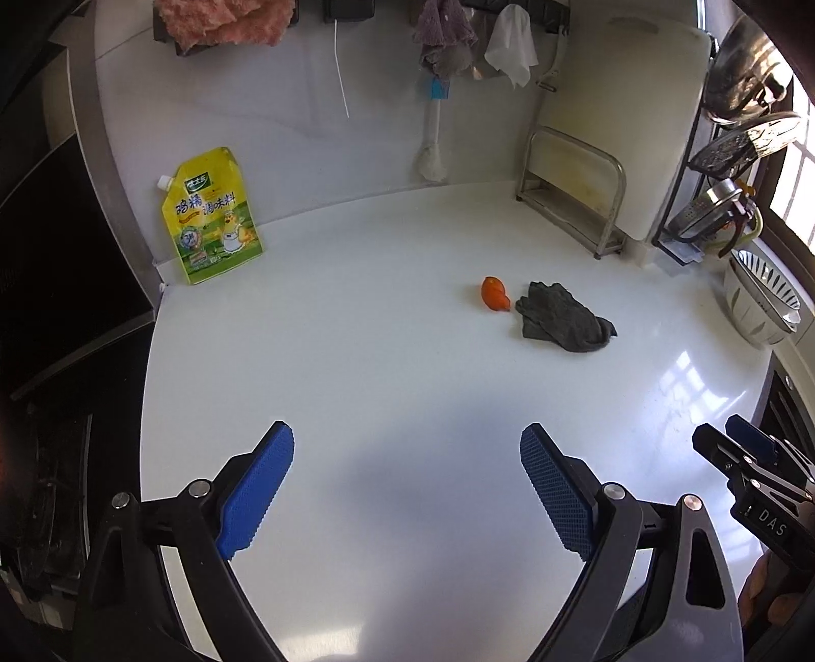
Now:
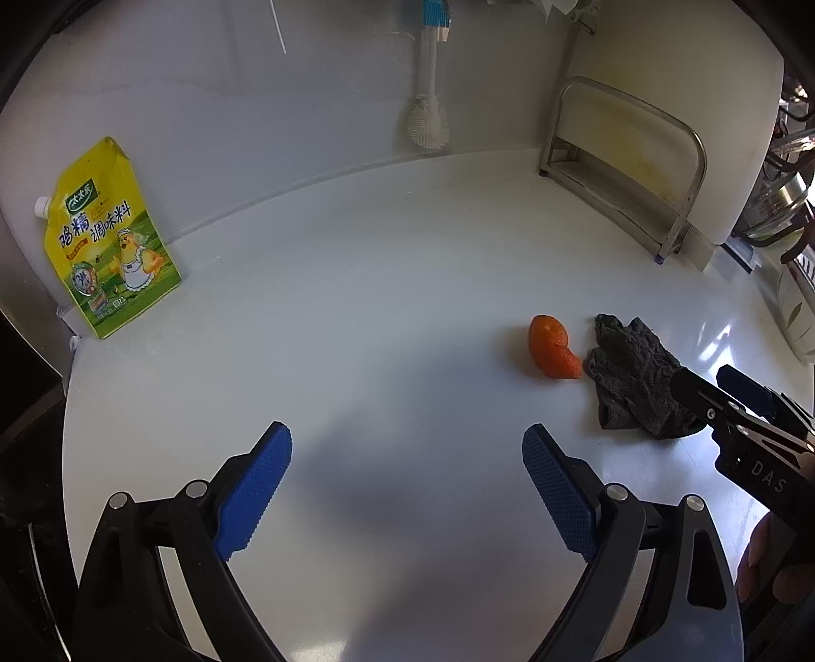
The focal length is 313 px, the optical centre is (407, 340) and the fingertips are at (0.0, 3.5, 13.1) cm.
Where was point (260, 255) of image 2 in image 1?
[319, 241]
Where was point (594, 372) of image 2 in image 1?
[520, 308]
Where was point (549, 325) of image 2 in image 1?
[492, 280]
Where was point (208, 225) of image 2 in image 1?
[285, 217]
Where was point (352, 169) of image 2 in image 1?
[381, 192]
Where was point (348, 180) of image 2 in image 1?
[378, 199]
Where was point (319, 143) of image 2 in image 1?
[361, 173]
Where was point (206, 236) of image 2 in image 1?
[283, 224]
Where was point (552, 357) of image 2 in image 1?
[494, 299]
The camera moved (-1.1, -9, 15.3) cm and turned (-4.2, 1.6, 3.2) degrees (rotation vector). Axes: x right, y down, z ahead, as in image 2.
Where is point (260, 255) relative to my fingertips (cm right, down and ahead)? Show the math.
In image 1: (319, 241)
Lens distortion: too large to triangulate
Depth by eye ≈ 27.0 cm
Right of the camera ≈ -14.2 cm
Down from the camera ≈ -8.2 cm
Offset = (right, down, depth) - fingertips = (-14.2, -8.2, 27.0) - (0.0, 3.5, 13.1) = (-14.2, -11.7, 13.9) cm
Is that point where the fingertips would close? no
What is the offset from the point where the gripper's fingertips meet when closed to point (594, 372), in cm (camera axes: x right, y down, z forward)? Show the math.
In image 1: (520, 308)
Lens distortion: too large to triangulate
Depth by eye ≈ 18.4 cm
Right of the camera ≈ 12.6 cm
Down from the camera ≈ 2.1 cm
Offset = (right, down, depth) - fingertips = (12.6, 2.1, 18.4) - (0.0, 3.5, 13.1) = (12.6, -1.4, 5.3) cm
Is that point where the fingertips would close? no
